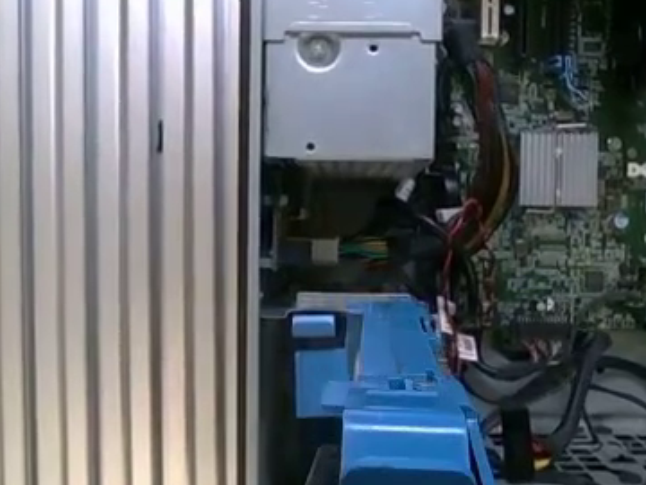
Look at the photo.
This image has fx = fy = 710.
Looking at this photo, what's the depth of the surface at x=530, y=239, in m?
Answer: 0.406 m
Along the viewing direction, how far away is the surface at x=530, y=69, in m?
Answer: 0.402 m
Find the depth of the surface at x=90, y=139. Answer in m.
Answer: 0.432 m
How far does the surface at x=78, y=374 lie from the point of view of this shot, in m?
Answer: 0.432 m
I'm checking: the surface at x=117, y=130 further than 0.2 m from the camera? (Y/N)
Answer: Y
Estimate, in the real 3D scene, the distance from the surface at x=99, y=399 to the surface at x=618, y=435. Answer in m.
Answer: 0.311 m
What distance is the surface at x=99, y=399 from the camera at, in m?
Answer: 0.434 m
